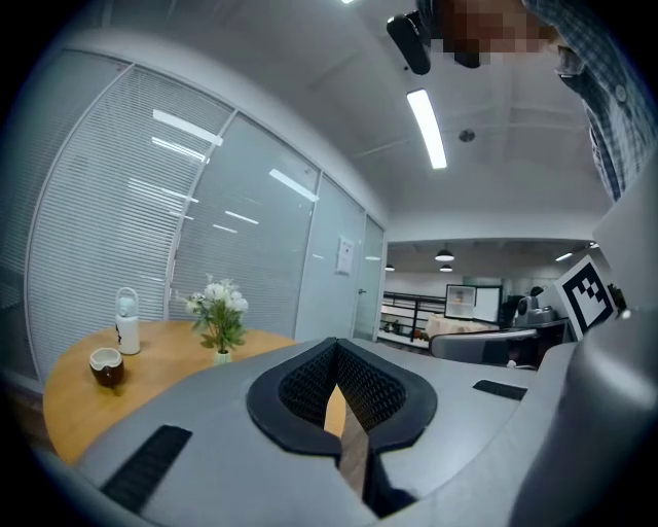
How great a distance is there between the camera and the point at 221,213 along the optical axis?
925mm

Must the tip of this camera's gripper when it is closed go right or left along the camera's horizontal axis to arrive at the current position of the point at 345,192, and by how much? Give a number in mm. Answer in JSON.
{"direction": "right", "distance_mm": 189}

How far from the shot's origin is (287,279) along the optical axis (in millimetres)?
1378

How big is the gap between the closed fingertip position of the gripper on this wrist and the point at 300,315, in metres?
1.505

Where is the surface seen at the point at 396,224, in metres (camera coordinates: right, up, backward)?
(1.384, 0.792, -3.156)

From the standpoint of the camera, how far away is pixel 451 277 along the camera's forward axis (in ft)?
17.046

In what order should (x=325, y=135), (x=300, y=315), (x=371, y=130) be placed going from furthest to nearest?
(x=371, y=130)
(x=325, y=135)
(x=300, y=315)

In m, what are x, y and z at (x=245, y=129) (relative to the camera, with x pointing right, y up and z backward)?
(-0.731, 1.116, -0.966)

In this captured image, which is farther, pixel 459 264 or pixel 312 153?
pixel 459 264

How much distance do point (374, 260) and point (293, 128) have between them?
239.8 cm

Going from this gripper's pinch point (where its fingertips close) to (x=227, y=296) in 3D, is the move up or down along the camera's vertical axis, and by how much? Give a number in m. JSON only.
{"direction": "down", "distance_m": 0.036}

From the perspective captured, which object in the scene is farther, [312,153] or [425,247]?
[425,247]

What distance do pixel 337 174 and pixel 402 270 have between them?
15.318 feet

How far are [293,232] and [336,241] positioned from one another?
2.188 feet

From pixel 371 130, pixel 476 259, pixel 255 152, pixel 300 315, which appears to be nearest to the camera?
pixel 255 152

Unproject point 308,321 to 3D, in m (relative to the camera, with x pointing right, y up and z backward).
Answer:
(-0.247, -0.642, -1.583)

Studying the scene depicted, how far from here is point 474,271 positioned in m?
4.695

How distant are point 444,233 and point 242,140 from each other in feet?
10.487

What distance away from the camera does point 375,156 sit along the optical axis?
2631mm

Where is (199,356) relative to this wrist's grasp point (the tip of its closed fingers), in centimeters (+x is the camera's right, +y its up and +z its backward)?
(-49.4, -29.7, -30.4)

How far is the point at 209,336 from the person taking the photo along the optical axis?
0.308m

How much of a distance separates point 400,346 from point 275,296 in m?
2.510

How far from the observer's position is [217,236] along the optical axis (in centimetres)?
91.2

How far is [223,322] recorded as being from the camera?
336 mm

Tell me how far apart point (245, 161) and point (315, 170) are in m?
0.822

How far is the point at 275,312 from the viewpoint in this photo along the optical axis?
1273 mm

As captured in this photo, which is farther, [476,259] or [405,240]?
[476,259]
